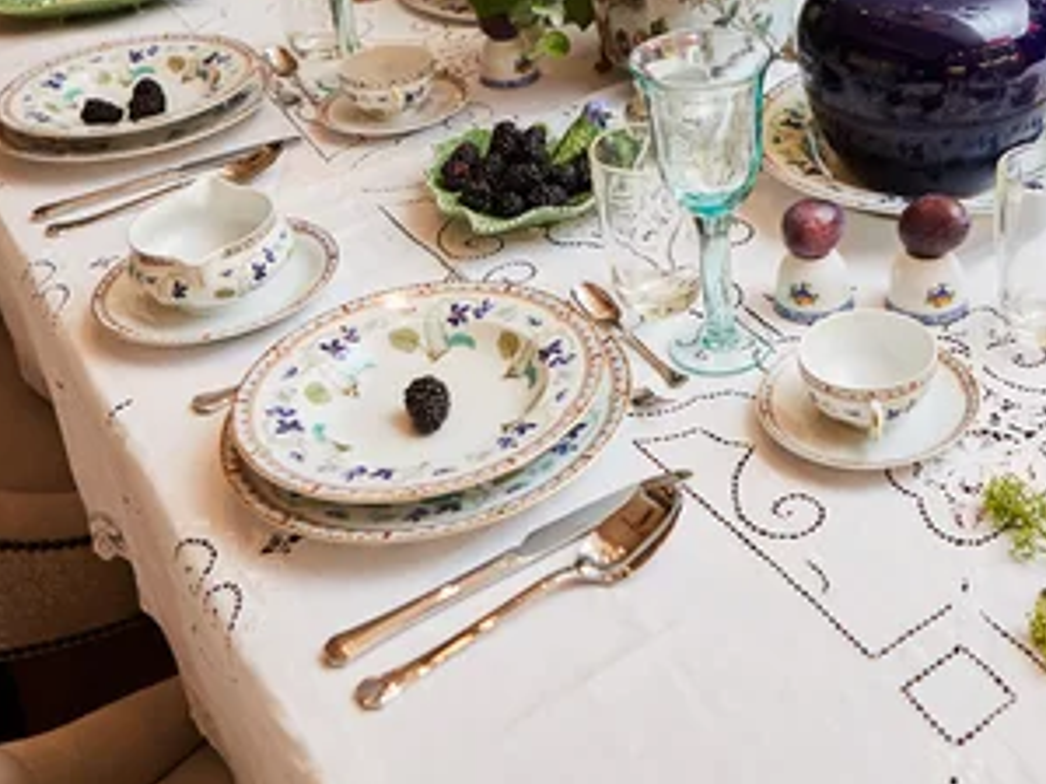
Please report the distance between the lens and the silver serving spoon at (585, 568).
99.2 cm

How long is it, the stemmed glass at (708, 166)?
20.8 cm

What would the silver serving spoon at (585, 568) measure tip to tip?
21.0 cm

